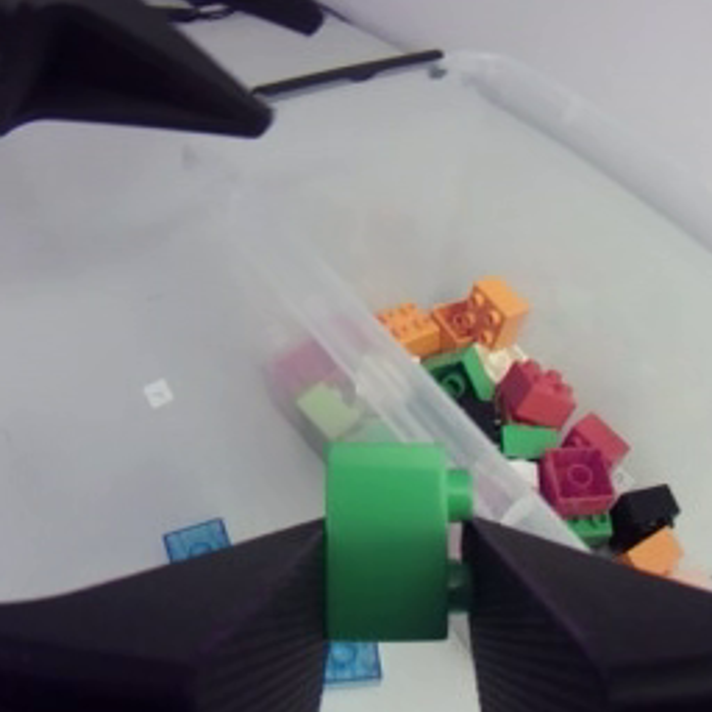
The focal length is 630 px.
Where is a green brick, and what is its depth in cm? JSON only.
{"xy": [387, 535], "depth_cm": 9.9}
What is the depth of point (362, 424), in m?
0.245
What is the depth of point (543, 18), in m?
0.561
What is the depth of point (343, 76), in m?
0.274
